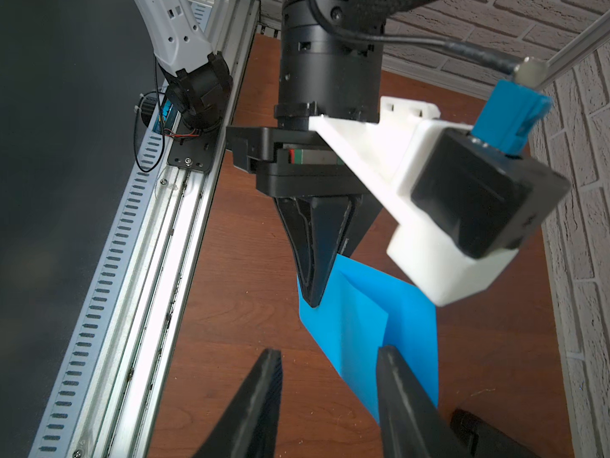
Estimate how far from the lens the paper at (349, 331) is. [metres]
0.151 m
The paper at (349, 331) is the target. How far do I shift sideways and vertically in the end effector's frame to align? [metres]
right: 0.008 m / down: 0.037 m
